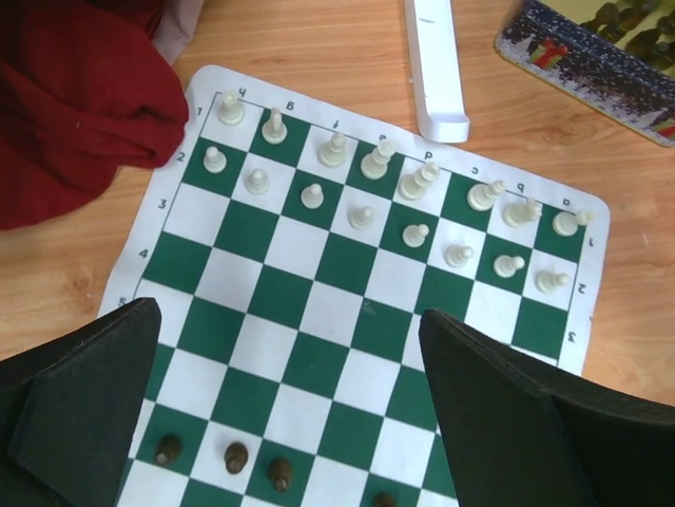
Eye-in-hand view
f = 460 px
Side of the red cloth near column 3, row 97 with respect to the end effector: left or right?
Left, as far as I can tell.
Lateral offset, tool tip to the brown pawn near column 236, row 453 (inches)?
About 1.3 inches to the left, I think.
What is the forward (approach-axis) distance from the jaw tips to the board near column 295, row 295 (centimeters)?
10.2 centimeters.
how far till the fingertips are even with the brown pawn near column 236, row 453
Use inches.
0.3 inches along the approach axis.
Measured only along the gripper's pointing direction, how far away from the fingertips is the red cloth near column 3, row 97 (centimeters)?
Roughly 18.6 centimeters ahead of the tips.
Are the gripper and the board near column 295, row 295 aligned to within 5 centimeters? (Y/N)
N
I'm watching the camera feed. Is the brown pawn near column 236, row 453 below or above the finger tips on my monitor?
In the image, the brown pawn near column 236, row 453 is below the finger tips.
